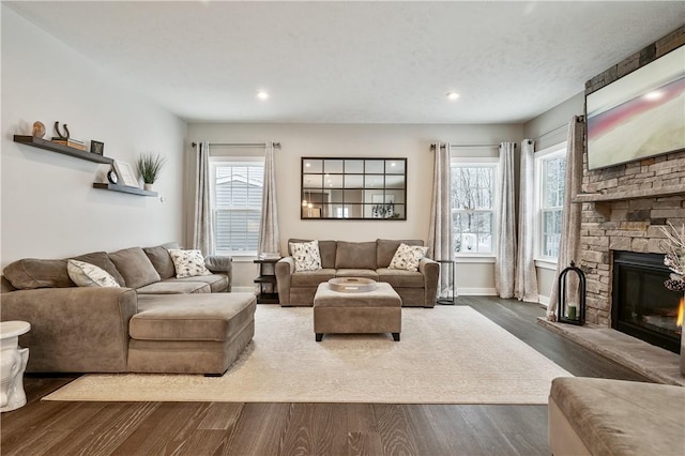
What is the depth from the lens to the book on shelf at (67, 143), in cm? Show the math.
Edges: (51, 137), (87, 147)
True size across the view ≈ 34.3 cm
Size in the image = √((87 − 51)² + (147 − 137)²) = 37 px
Focal length ≈ 340 px
Distance = focal length × true size / size in the image = 340 × 34.3 / 37 = 315.2 cm
